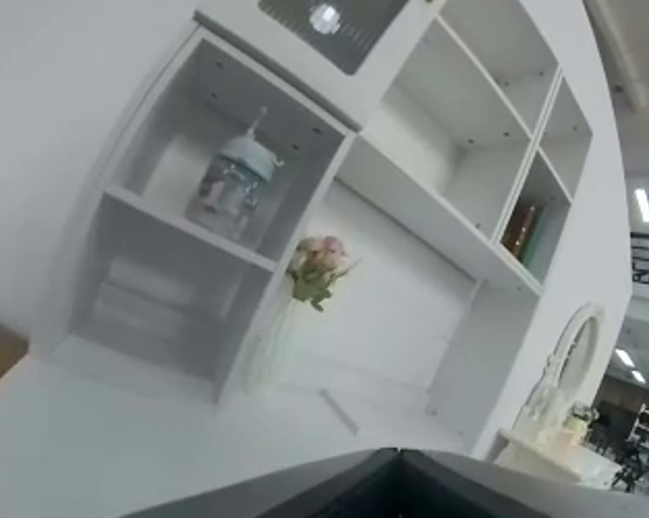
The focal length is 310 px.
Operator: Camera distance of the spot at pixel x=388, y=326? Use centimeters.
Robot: Close to 86.7 cm.
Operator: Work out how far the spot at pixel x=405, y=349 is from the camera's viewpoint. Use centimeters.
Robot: Close to 89.6 cm.
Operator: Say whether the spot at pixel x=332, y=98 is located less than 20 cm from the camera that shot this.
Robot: No.
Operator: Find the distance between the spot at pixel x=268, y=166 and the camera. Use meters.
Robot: Around 0.492 m.
